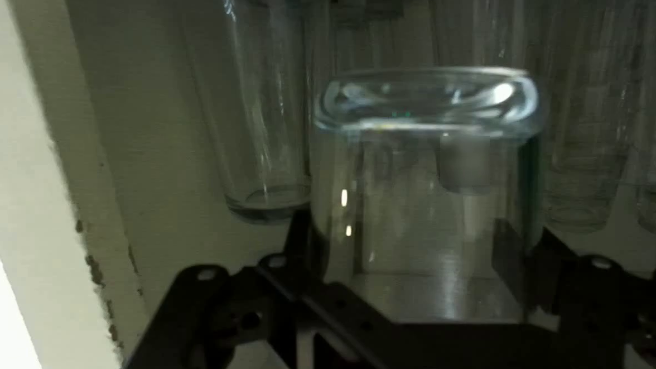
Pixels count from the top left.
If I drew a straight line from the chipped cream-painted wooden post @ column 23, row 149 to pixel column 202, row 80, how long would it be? 117 mm.
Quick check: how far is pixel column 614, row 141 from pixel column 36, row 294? 388 mm.
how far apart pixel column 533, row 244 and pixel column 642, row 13 246 mm.
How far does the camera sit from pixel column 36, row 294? 166 mm.
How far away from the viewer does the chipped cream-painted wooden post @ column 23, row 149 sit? 142 mm.
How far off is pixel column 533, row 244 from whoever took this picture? 139 mm.
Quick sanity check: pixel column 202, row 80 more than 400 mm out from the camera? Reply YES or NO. NO.
